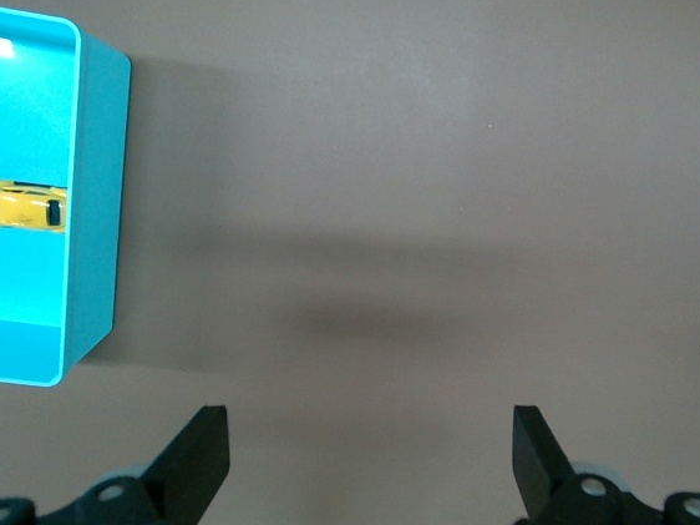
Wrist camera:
Along the direction of approach, how far does the teal bin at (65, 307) lie ahead of the tips?
Roughly 256 mm.
Is the gripper more to the left than the teal bin is? Return a boolean.
False
